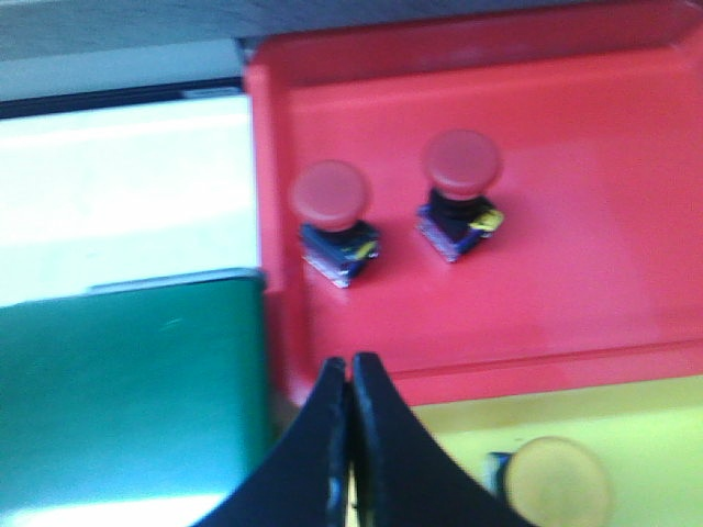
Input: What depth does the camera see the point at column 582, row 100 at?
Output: It's roughly 37.5 cm from the lens.
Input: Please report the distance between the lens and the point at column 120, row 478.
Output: 21.4 cm.
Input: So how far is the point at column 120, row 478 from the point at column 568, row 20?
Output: Approximately 36.9 cm.
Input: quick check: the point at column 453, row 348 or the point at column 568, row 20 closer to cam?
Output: Should be the point at column 453, row 348.
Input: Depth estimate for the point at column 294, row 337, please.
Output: Its depth is about 28.3 cm.
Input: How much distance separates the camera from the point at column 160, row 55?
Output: It's roughly 35.8 cm from the lens.
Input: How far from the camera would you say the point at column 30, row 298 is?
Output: The point at column 30, row 298 sits about 32.7 cm away.
